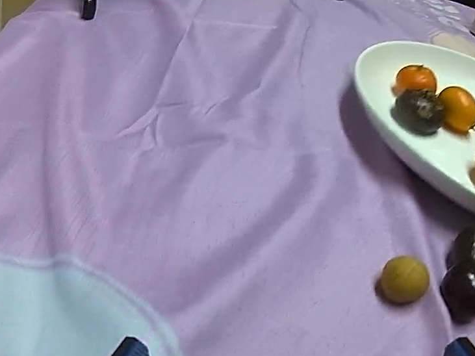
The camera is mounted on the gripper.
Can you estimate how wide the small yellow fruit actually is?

approx. 2.7 centimeters

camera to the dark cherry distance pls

approx. 19.2 centimeters

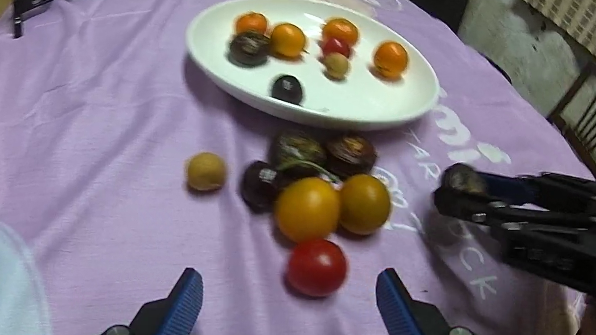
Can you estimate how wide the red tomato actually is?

approx. 3.1 centimeters

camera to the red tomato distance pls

approx. 15.2 centimeters

